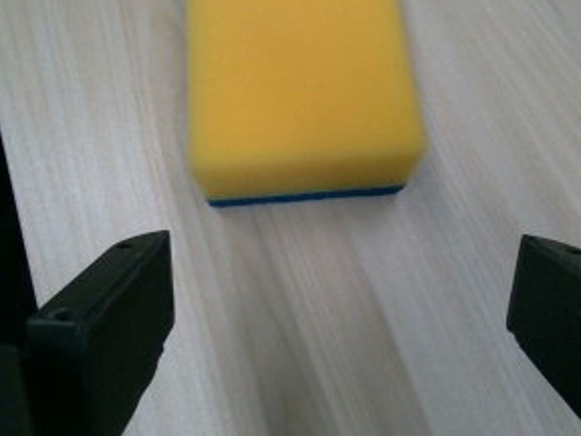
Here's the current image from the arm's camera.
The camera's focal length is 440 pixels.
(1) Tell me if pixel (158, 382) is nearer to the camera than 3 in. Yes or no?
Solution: no
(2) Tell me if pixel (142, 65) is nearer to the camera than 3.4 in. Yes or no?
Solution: no
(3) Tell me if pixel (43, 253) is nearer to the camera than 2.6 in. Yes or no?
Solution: no
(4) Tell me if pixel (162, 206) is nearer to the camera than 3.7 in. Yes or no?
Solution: no
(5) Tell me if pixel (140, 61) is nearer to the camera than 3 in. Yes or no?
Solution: no
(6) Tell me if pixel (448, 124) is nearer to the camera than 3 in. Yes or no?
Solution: no
